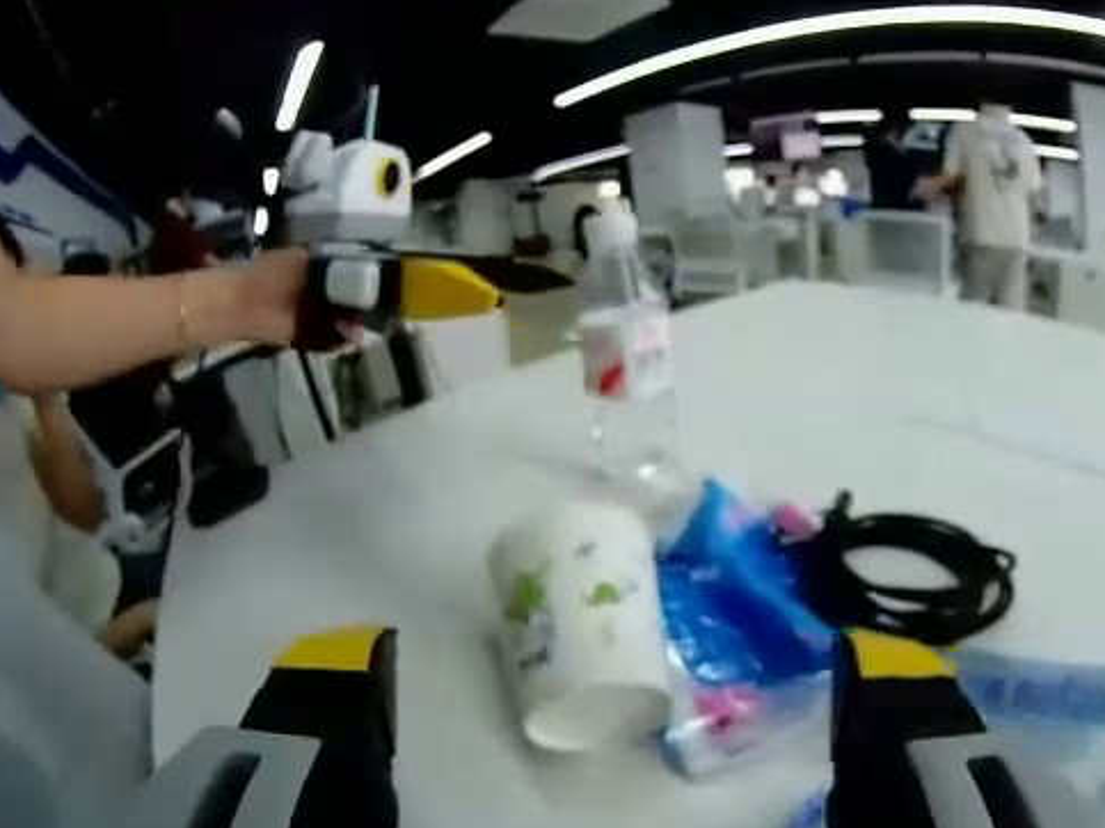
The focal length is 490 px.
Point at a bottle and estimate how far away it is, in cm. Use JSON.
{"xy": [621, 300], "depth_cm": 28.5}
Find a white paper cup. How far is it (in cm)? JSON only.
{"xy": [575, 584], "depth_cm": 16.2}
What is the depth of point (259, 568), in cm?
27.6
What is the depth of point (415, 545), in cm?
29.3
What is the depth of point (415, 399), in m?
0.71
